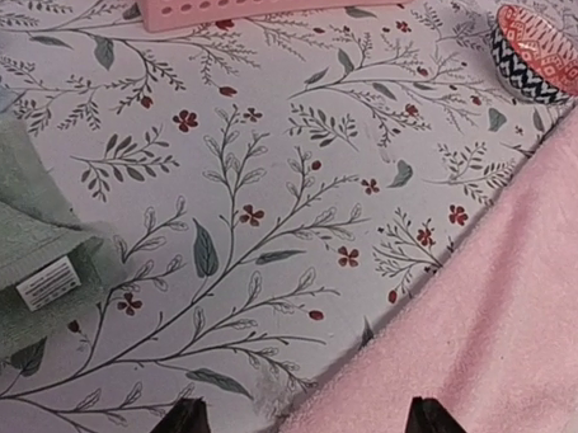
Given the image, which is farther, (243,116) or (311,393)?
(243,116)

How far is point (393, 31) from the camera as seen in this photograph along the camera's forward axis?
36.8 centimetres

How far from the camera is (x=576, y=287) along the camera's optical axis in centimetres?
28.8

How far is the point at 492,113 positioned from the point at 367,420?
28.1cm

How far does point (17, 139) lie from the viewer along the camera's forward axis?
0.761ft

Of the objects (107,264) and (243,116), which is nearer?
(107,264)

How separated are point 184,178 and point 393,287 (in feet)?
0.46

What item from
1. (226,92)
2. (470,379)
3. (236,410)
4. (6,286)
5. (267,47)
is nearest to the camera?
(6,286)

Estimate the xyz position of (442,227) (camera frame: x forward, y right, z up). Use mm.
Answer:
(282, 104, -8)

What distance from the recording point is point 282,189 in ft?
0.88

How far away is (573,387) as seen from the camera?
0.808ft

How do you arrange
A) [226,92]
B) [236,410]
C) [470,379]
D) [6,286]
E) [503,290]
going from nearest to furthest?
[6,286] → [236,410] → [470,379] → [503,290] → [226,92]

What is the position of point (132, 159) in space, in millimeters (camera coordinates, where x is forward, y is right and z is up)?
(252, -96, 34)

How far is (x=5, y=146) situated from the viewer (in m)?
0.22

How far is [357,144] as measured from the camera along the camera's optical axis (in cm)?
29.7

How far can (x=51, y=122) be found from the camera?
25.0 centimetres

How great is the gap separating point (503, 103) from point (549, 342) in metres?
0.22

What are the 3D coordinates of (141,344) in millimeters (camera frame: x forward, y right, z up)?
(208, -76, -66)

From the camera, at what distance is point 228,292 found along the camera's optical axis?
0.23 m

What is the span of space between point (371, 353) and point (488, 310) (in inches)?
3.38

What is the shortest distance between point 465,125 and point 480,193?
66 millimetres

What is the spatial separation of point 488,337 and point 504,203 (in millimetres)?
111

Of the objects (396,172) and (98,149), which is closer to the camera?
(98,149)
